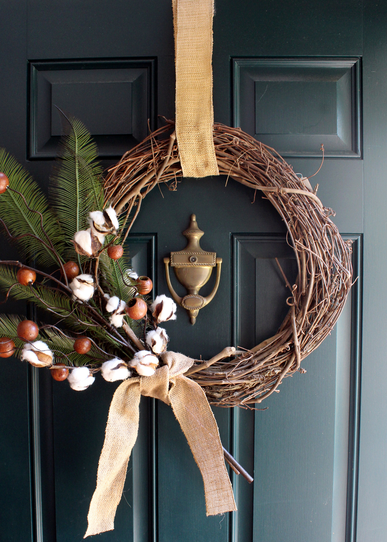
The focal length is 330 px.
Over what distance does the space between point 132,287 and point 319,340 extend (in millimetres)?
381

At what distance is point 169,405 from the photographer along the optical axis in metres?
0.73

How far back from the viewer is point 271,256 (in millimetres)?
723

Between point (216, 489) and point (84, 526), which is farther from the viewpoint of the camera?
point (84, 526)

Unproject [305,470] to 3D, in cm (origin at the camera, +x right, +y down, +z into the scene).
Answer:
(25, 45, 73)

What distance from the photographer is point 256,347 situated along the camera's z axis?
688mm

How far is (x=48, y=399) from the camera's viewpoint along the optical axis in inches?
29.3

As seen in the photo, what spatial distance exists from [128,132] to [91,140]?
84 mm

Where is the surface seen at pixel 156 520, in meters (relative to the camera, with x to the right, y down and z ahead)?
(-0.08, 0.56, 0.73)

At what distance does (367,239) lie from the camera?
739 millimetres

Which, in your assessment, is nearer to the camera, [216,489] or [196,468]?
[216,489]

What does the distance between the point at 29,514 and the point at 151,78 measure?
39.2 inches

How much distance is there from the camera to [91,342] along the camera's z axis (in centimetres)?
59

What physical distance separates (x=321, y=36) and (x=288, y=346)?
66 cm

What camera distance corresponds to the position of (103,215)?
0.48 metres

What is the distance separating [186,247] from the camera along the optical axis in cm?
72

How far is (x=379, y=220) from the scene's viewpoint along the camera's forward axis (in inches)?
29.1

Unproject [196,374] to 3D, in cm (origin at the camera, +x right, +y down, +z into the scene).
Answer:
(0, 21, 65)

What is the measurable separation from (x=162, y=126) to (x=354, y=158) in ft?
1.41

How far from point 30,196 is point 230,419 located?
0.62 m

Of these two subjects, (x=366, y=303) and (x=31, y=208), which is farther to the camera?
(x=366, y=303)
